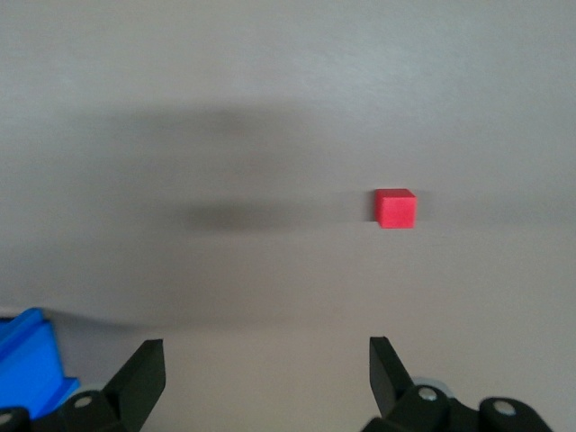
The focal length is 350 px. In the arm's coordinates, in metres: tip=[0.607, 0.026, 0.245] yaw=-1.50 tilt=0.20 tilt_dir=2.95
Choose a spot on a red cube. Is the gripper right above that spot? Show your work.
Red cube: at (394, 206)
Spot straight below the gripper: (290, 202)
Offset right in the image ≈ 0.112 m
Offset up in the image ≈ 0.004 m
Image right, in the arm's axes = (cos(yaw), sin(yaw)) = (cos(-1.50), sin(-1.50)) = (0.071, -0.997)
Image up, in the arm's axes = (-sin(yaw), cos(yaw)) = (0.997, 0.071)
Move = offset right × image right + offset up × image up = 0.112 × (0.071, -0.997) + 0.004 × (0.997, 0.071) = (0.012, -0.111) m
Goal = tip + move = (0.607, 0.026) + (0.012, -0.111) = (0.619, -0.085) m
Distance to move = √(0.012² + (-0.111)²) = 0.112 m
Lined up (within 0.02 m)? 0.112 ≥ 0.02, so no
